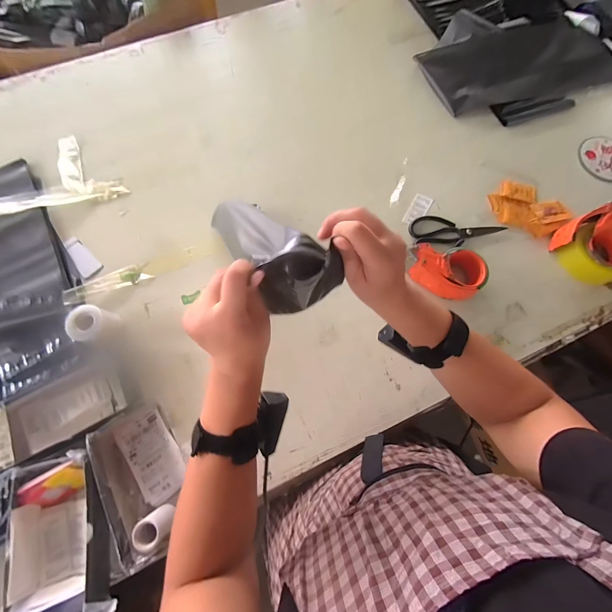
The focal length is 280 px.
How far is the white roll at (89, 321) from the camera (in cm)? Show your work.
Edges: (64, 323), (120, 323)
Real span across the line of sight ~ 10.4 cm
Span in pixels = 120 - 64 = 56 px
Distance = focal length * real span / span in pixels = 280 * 10.4 / 56 = 52.0 cm
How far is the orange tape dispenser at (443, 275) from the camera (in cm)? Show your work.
Edges: (409, 268), (487, 280)
Real span across the line of sight ~ 16.3 cm
Span in pixels = sqrt((487 - 409)**2 + (280 - 268)**2) = 79 px
Distance = focal length * real span / span in pixels = 280 * 16.3 / 79 = 57.8 cm
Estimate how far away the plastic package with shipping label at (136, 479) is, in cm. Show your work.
Edges: (124, 411), (164, 555)
Real span across the line of sight ~ 24.7 cm
Span in pixels = sqrt((164 - 124)**2 + (555 - 411)**2) = 149 px
Distance = focal length * real span / span in pixels = 280 * 24.7 / 149 = 46.4 cm
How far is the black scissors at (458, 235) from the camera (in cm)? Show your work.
Edges: (412, 222), (506, 229)
Real span across the line of sight ~ 21.1 cm
Span in pixels = sqrt((506 - 412)**2 + (229 - 222)**2) = 94 px
Distance = focal length * real span / span in pixels = 280 * 21.1 / 94 = 62.9 cm
